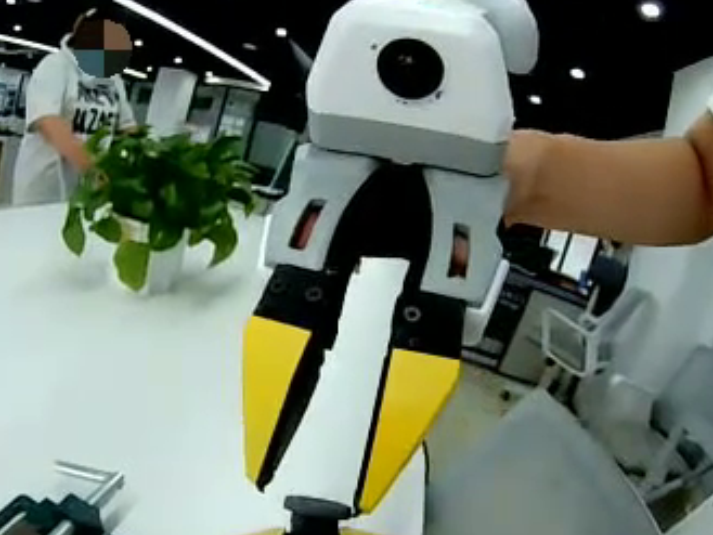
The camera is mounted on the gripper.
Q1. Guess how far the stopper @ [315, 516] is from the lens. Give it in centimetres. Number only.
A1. 10.6

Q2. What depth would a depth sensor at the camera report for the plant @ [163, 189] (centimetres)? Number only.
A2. 68.5

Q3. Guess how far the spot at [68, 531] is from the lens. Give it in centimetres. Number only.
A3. 21.5

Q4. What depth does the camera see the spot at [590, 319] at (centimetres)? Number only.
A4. 252.0

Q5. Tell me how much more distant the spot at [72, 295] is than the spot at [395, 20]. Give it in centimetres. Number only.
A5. 51.0

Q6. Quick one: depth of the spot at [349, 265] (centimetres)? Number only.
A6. 16.1

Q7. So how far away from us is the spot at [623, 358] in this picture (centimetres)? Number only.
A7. 226.4

